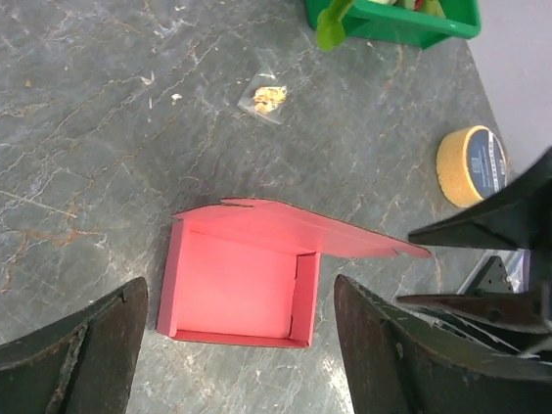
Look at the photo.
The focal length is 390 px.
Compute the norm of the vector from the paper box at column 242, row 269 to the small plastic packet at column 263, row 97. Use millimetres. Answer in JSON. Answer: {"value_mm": 154}
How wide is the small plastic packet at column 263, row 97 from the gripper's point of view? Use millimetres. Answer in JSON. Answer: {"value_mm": 35}
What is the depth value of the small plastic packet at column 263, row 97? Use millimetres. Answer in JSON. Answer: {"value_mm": 340}
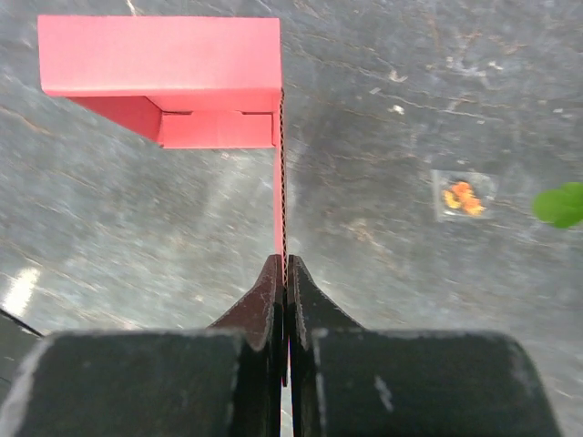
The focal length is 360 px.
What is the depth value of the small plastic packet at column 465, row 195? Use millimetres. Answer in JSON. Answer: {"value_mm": 277}
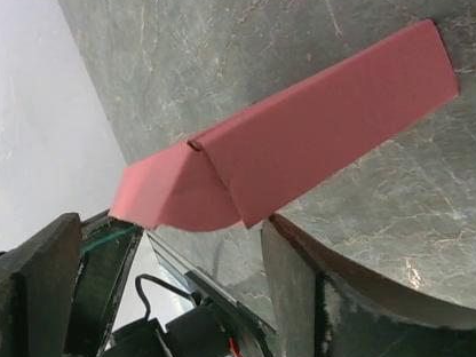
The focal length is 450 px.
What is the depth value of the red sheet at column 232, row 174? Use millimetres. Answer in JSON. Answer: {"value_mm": 114}
